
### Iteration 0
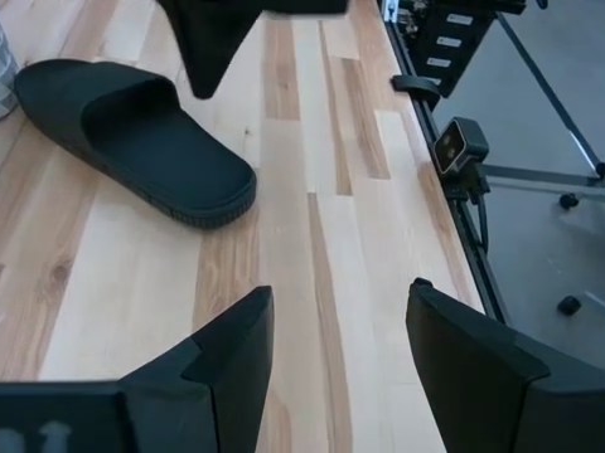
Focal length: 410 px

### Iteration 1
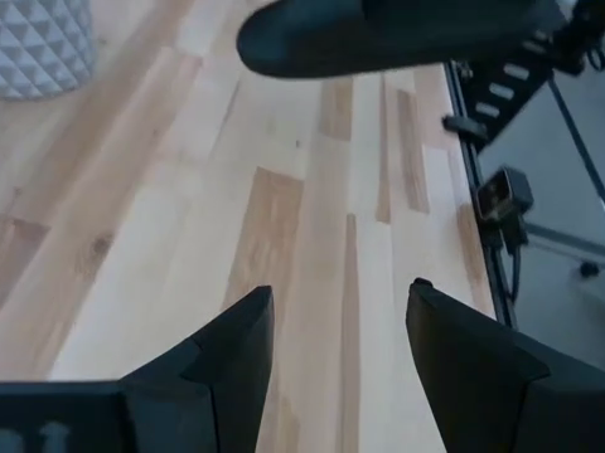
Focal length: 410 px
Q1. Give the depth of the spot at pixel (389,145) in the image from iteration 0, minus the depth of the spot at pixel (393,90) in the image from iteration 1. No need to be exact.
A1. -94 millimetres.

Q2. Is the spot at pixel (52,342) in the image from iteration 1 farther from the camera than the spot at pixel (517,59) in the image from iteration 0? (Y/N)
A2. N.

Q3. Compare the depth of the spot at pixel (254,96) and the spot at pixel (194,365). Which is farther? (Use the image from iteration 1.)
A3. The spot at pixel (254,96).

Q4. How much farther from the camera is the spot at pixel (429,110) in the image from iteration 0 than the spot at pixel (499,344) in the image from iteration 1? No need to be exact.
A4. 428 millimetres.

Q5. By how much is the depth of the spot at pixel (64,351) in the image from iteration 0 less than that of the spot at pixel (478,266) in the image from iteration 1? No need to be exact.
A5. 132 millimetres.

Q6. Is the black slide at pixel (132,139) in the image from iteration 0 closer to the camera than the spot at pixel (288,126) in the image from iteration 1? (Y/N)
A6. Y.

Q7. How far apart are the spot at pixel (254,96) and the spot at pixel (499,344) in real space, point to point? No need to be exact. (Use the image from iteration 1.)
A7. 418 millimetres.

